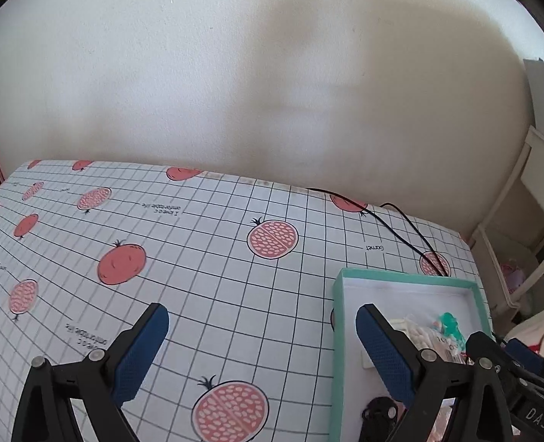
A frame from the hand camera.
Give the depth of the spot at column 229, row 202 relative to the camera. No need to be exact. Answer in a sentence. It's roughly 13 inches from the lens.
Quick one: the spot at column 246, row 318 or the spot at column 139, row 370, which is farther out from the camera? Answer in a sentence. The spot at column 246, row 318 is deeper.
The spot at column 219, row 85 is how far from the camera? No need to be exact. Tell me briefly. About 14 inches.
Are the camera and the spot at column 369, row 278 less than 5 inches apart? No.
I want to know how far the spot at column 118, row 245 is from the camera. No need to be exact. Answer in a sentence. Its depth is about 10 inches.
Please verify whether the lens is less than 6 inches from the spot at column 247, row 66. No.
